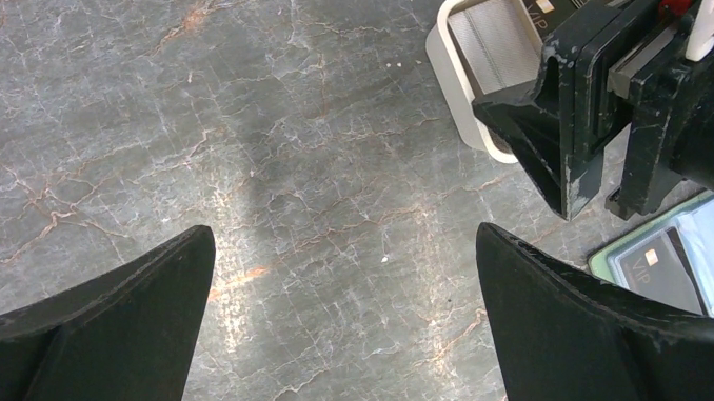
- Are my finger tips less than 0.27 m off from the white tray at (x=455, y=61)? Return JSON.
- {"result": true}
